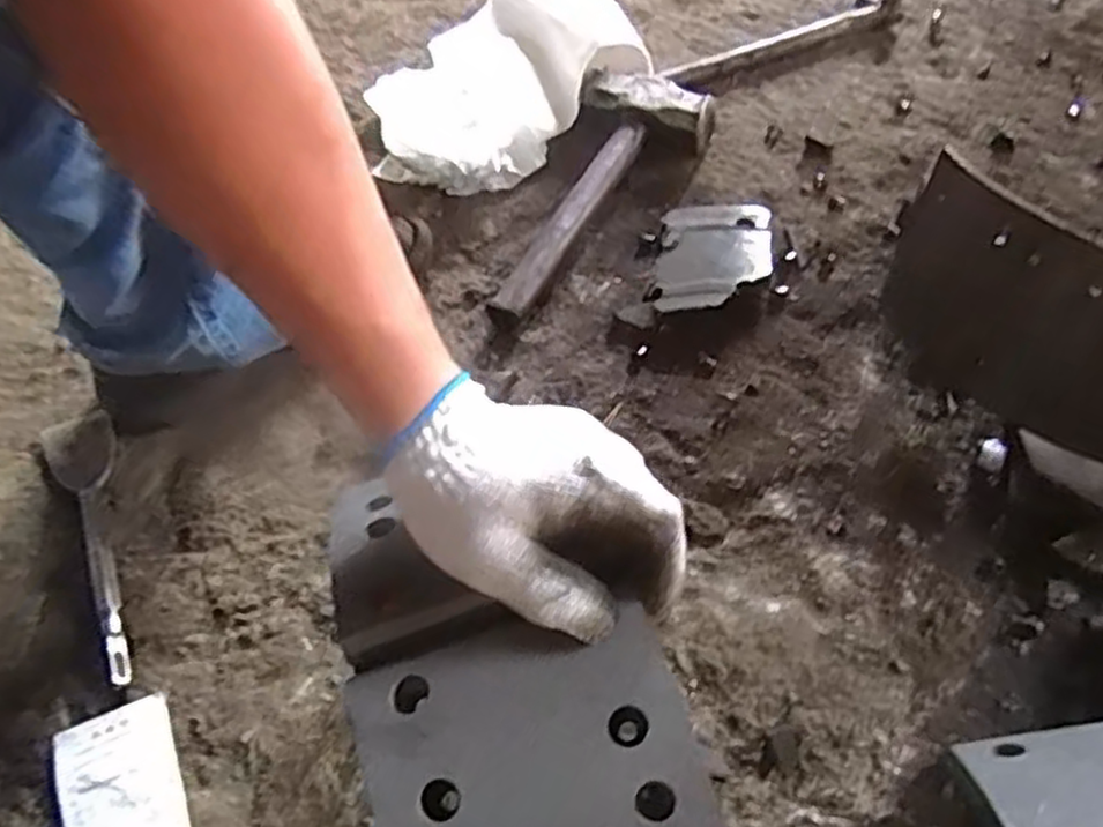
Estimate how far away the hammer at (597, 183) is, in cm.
73.3
